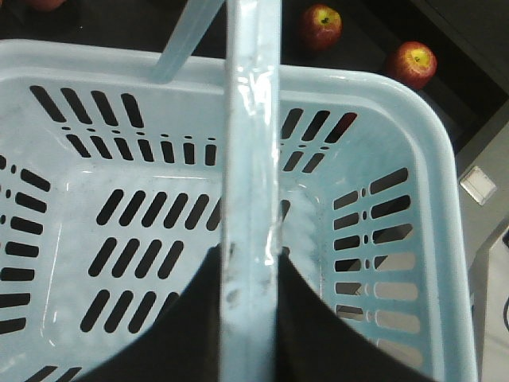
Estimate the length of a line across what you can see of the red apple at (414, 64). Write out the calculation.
Physical span ≈ 7.0 cm
Edges: (392, 53), (432, 74)
Apparent span = sqrt((432 - 392)^2 + (74 - 53)^2) = 45 px
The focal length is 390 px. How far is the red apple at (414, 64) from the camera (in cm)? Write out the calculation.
Distance from the camera = focal length * physical span / apparent span = 390 * 7.0 / 45 = 60.7 cm
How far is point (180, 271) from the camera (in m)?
0.32
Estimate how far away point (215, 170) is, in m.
0.33
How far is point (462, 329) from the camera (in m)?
0.18
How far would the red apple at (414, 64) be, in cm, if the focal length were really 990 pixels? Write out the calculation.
Distance from the camera = focal length * physical span / apparent span = 990 * 7.0 / 45 = 154.0 cm
